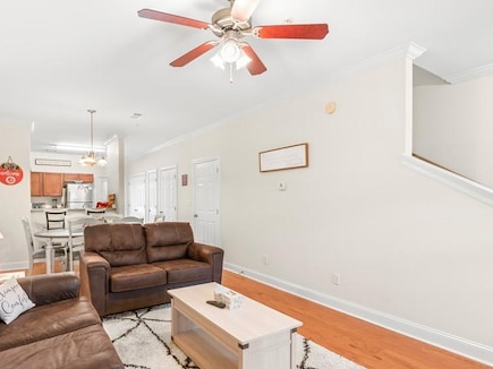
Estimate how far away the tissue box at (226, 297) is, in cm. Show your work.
Endpoints: (213, 291), (242, 304)
Real size ≈ 23.4 cm
Size in pixels = √((242 - 213)² + (304 - 291)²) = 32 px
Focal length ≈ 300 px
Distance = focal length · real size / size in pixels = 300 · 23.4 / 32 = 219.4 cm
